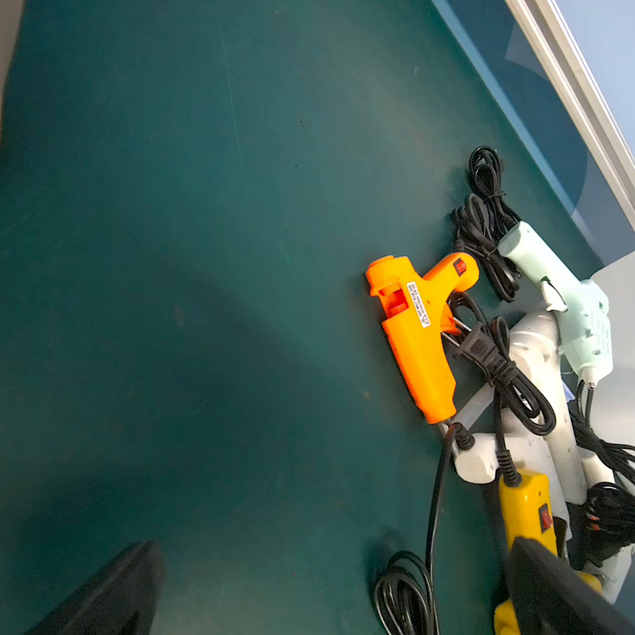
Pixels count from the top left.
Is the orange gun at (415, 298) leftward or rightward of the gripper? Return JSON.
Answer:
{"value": "right"}
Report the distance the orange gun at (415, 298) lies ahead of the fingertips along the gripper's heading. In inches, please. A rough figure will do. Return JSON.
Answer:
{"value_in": 5}
